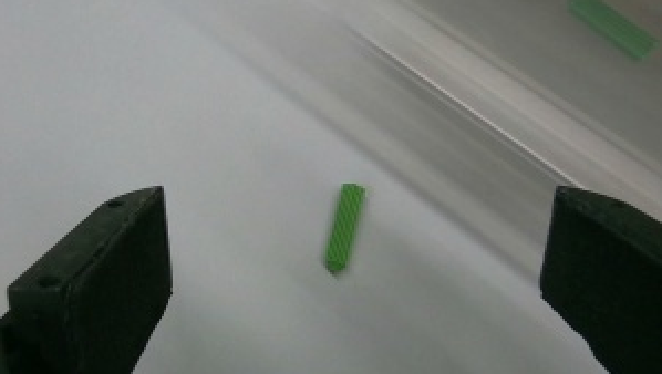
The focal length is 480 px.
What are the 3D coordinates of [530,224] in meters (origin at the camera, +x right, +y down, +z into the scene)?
(0.059, 0.011, 0.144)

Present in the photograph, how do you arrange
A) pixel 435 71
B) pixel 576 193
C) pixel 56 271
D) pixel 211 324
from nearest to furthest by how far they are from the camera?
pixel 56 271 → pixel 576 193 → pixel 211 324 → pixel 435 71

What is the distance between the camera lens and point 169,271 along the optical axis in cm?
9.4

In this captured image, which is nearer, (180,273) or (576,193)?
(576,193)

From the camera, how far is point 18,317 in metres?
0.061

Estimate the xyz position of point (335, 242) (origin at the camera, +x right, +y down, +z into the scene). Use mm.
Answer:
(1, 16, 141)

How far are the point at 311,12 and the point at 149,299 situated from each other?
0.385 ft

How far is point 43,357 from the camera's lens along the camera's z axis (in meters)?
0.062

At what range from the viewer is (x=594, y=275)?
0.278ft

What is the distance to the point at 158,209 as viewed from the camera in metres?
0.089

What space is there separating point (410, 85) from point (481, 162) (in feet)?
0.110

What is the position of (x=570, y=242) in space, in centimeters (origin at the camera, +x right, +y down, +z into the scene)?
(4.4, 1.0, 9.0)

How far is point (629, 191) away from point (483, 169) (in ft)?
0.142

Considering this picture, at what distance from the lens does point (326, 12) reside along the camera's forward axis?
0.166m

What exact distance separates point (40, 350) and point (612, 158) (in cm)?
15.5

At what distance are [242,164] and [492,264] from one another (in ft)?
0.263

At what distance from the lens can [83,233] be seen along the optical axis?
0.245 ft

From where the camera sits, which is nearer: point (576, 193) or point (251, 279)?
point (576, 193)

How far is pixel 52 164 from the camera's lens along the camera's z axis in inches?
5.91

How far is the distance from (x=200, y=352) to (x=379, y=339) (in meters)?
0.050

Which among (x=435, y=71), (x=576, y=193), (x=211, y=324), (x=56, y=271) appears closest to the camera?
(x=56, y=271)

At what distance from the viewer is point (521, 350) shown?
13.3 centimetres

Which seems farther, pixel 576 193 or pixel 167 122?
pixel 167 122
